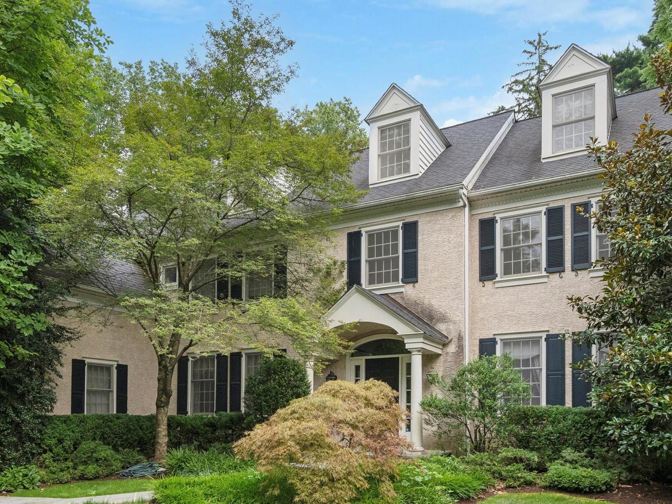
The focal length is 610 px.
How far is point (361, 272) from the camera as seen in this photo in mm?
15324

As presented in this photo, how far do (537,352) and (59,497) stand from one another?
31.6ft

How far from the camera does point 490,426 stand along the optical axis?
11.9 metres

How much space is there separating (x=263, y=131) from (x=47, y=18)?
5.22m

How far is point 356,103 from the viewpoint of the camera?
29118 millimetres

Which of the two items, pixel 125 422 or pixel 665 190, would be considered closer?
pixel 665 190

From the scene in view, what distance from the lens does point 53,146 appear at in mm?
11389

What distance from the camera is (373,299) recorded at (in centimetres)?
1326

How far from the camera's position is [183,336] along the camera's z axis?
11.9 m

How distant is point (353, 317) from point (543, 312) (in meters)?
4.03

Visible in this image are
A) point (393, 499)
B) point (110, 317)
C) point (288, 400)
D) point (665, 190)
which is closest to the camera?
point (393, 499)

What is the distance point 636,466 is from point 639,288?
9.44 feet

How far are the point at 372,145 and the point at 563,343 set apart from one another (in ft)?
23.0

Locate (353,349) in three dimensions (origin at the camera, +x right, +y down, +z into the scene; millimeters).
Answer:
(412, 2385, 14811)

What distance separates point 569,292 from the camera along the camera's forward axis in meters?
12.9

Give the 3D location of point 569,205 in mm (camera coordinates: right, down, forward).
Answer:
(4944, -985, 13260)

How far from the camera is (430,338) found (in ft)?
43.2

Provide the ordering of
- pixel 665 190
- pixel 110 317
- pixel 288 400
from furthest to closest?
1. pixel 110 317
2. pixel 288 400
3. pixel 665 190

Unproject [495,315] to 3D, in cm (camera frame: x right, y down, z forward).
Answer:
(352, 142, 1369)

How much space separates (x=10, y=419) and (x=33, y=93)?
19.5 ft

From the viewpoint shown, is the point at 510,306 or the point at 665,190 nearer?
the point at 665,190

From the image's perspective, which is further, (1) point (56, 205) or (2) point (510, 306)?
(2) point (510, 306)

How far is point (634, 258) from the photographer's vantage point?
9868 millimetres
